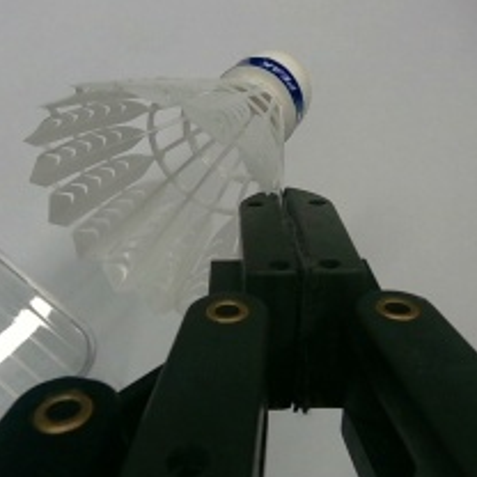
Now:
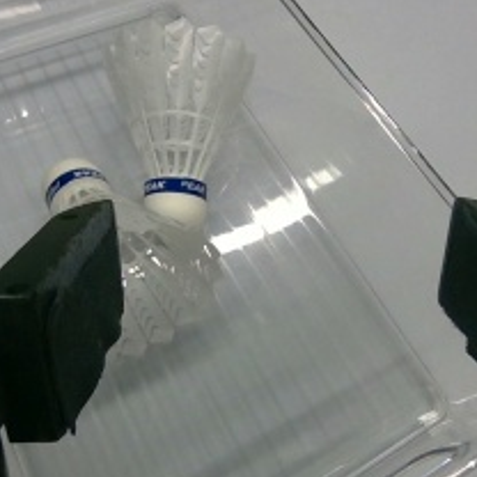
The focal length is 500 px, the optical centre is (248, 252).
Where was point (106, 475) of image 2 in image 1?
out of view
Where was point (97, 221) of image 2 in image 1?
on the gripper
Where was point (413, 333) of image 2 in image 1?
[86, 332]
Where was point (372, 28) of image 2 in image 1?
[5, 38]
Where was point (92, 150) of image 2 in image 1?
out of view
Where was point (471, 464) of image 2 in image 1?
hidden
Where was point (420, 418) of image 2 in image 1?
hidden
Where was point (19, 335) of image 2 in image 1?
on the gripper
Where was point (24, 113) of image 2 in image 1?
out of view
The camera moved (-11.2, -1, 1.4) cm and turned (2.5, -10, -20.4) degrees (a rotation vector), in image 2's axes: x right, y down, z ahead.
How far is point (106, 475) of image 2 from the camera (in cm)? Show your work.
In image 1: out of view, so can't triangulate
Estimated depth: about 17.6 cm
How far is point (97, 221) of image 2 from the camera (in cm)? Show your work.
In image 1: it moves with the camera, so can't triangulate
Estimated depth: about 9.8 cm
